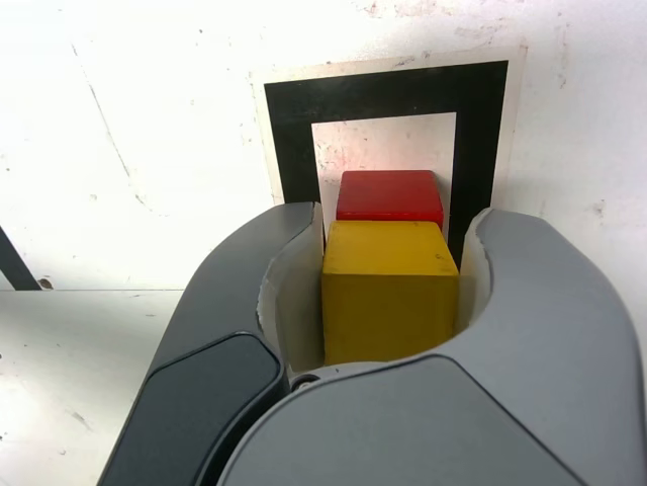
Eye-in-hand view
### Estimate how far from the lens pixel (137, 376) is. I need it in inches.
Approximately 11.4 inches.

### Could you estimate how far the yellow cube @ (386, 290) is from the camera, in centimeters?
Approximately 11.5 centimeters.

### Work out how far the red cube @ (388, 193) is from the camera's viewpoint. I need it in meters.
Approximately 0.160 meters.

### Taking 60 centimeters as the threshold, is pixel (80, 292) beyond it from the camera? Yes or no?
No.

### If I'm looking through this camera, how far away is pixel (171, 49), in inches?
Approximately 6.4 inches.

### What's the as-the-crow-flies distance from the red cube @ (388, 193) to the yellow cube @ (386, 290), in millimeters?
Approximately 57 millimeters.

